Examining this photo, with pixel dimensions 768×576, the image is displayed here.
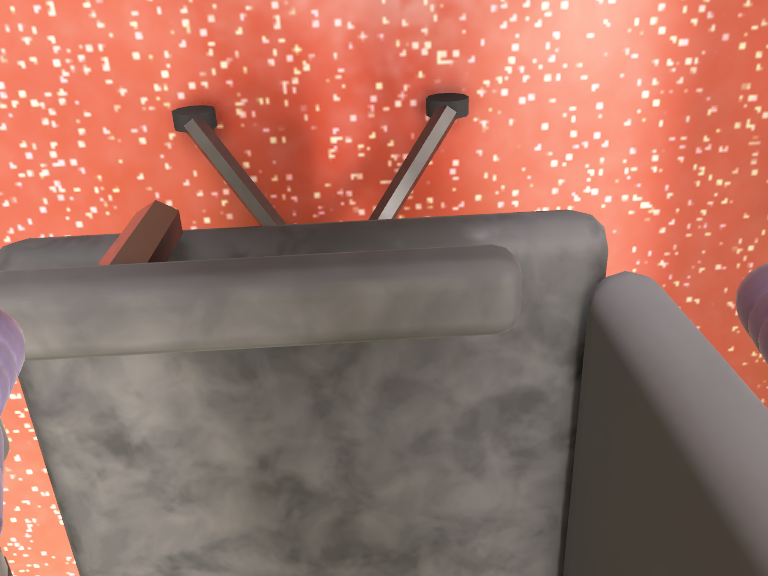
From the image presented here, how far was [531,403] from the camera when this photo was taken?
63.1 cm

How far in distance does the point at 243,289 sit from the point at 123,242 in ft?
0.387

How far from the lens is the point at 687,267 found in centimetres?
118.5

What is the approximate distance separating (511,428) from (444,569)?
6.92 inches

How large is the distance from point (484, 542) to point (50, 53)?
84.4cm

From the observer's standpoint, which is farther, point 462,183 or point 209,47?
point 462,183

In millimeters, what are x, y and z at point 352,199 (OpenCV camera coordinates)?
(-48, -134, 1110)

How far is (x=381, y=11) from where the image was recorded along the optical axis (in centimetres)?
99.4

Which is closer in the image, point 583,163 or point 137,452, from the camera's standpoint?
point 137,452

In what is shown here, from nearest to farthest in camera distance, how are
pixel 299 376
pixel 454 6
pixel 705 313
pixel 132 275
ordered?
pixel 132 275
pixel 299 376
pixel 454 6
pixel 705 313

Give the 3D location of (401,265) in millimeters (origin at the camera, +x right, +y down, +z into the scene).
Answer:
(10, -12, 402)

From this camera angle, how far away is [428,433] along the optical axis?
641 millimetres

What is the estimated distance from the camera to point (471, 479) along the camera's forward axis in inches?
26.21

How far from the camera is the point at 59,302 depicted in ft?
1.296

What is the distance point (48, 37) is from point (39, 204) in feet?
0.804

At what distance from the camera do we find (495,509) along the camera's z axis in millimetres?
683

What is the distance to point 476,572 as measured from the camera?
71.8cm

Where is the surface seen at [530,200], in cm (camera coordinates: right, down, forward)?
(22.5, -13.4, 112.3)

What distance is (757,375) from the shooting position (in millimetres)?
1285

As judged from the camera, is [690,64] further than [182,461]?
Yes

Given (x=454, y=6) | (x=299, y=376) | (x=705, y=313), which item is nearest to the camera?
(x=299, y=376)

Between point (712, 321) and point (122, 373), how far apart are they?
995 mm

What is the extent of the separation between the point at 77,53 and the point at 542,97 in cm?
65.2
